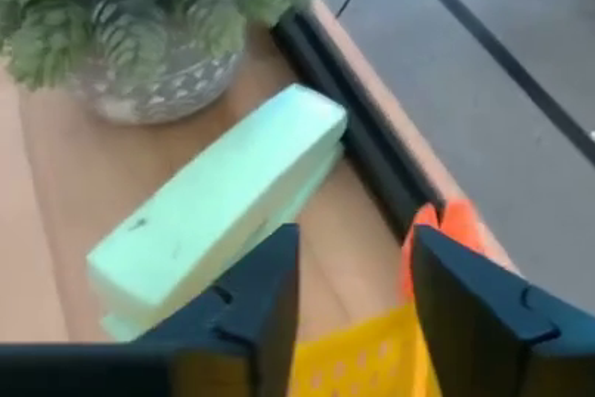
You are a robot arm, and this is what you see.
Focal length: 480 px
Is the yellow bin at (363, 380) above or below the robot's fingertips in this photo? below
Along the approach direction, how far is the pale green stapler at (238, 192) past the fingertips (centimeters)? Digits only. 4.7
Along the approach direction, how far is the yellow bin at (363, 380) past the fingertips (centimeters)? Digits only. 0.9
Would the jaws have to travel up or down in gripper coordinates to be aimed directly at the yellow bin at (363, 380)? down
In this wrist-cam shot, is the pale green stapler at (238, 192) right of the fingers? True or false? false
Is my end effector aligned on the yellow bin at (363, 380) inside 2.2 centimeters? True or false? false
